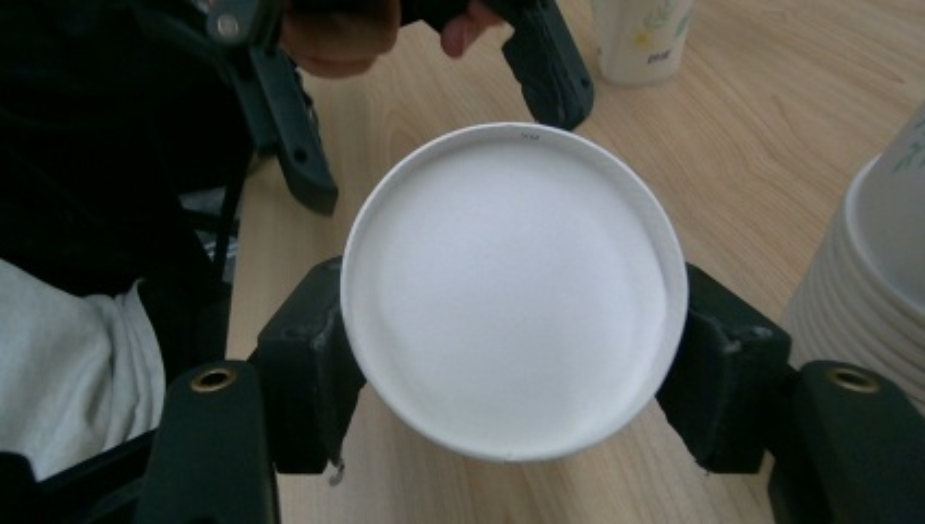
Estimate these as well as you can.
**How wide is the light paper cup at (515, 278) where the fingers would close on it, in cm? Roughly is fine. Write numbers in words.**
five centimetres

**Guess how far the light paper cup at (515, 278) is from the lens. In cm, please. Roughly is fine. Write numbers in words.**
eight centimetres

